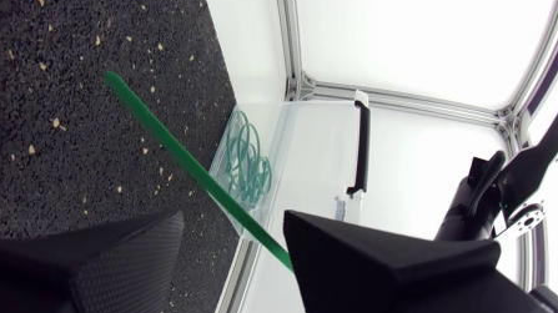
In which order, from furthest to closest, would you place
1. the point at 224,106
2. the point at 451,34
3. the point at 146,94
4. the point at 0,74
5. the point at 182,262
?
the point at 451,34, the point at 224,106, the point at 182,262, the point at 146,94, the point at 0,74

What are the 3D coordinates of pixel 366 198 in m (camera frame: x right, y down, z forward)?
(0.220, 0.106, 0.683)

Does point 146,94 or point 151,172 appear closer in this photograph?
point 146,94

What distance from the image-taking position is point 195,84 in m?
0.272

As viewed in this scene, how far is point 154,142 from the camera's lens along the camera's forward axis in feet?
0.716

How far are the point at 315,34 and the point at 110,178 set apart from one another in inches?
26.24

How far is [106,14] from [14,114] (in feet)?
0.288

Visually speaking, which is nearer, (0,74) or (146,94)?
(0,74)

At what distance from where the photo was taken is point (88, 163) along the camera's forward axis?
0.488 ft

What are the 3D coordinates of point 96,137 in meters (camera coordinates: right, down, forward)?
(-0.115, -0.011, 0.153)

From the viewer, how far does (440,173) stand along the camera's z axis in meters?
0.697

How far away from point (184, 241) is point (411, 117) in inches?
29.66

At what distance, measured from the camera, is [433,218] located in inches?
24.91

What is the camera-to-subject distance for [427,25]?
1.936ft

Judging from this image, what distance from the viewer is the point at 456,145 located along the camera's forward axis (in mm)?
739

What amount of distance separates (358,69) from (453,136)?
1.194ft

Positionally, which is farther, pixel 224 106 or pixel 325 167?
pixel 224 106

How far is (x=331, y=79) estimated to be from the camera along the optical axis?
829 millimetres

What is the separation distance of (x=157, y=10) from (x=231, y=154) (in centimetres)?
19.6

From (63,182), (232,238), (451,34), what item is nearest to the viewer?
(63,182)

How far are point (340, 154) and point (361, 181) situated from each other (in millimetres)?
48

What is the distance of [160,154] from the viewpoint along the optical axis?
0.757 ft

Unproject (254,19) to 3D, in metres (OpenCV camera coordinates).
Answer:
(-0.037, -0.234, 0.443)
